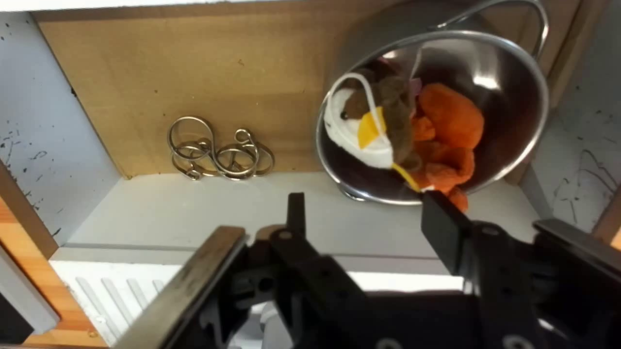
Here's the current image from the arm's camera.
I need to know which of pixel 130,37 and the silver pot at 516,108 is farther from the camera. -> Pixel 130,37 is deeper.
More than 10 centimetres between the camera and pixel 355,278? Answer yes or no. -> Yes.
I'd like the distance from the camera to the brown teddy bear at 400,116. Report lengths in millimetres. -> Estimated at 170 millimetres.
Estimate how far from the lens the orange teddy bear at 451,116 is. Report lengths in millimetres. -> Roughly 188 millimetres from the viewpoint.
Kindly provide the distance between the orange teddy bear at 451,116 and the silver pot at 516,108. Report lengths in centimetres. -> About 3.5 centimetres apart.
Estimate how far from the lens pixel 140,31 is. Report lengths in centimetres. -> Approximately 22.4 centimetres.
